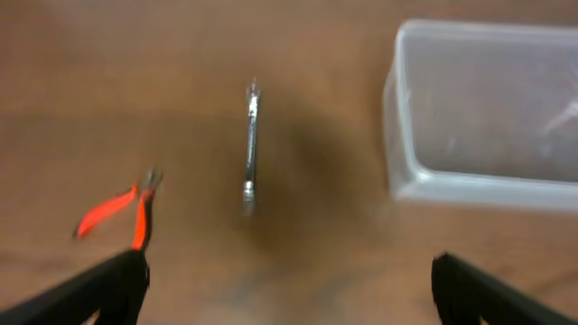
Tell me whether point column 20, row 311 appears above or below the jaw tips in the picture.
Point column 20, row 311 appears below the jaw tips in the picture.
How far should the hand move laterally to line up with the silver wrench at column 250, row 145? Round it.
The lateral move that lines the hand up with the silver wrench at column 250, row 145 is 2 inches to the left.
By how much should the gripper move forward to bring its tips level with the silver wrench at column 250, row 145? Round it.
Along where the gripper points, the separation between its tips and the silver wrench at column 250, row 145 is 11 inches.
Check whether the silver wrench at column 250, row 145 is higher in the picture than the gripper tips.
Yes.
